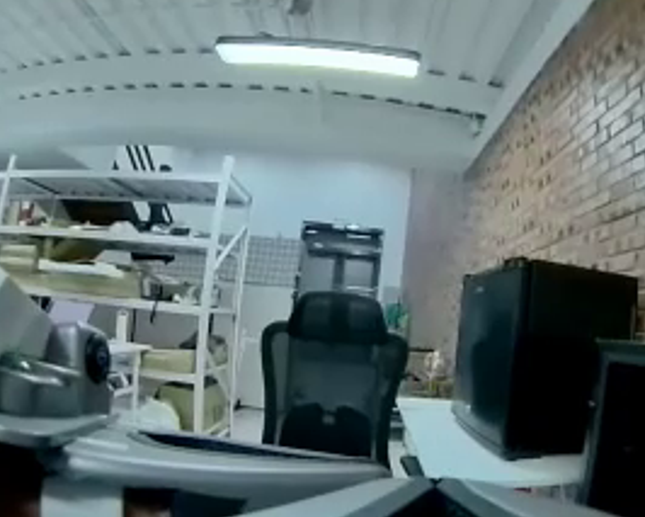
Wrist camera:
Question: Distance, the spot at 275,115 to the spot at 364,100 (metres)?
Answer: 0.743 metres

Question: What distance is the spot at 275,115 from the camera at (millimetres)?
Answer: 3068 millimetres

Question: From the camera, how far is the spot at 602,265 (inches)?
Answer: 36.3 inches

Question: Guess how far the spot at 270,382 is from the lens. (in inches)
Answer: 47.0 inches

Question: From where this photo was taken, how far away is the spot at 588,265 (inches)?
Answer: 39.5 inches

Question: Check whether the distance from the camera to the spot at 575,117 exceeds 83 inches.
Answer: nope

